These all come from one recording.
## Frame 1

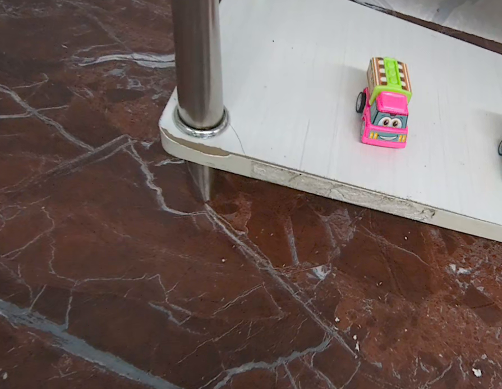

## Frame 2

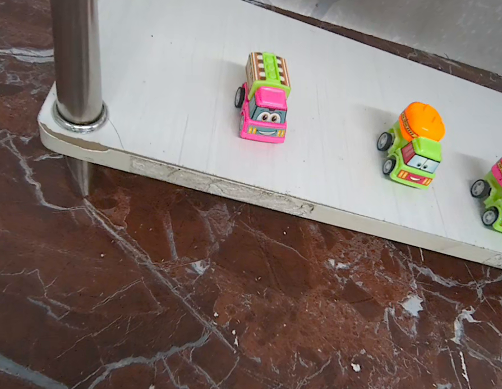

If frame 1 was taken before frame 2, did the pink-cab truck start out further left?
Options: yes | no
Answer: no
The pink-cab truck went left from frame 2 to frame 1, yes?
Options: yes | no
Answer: no
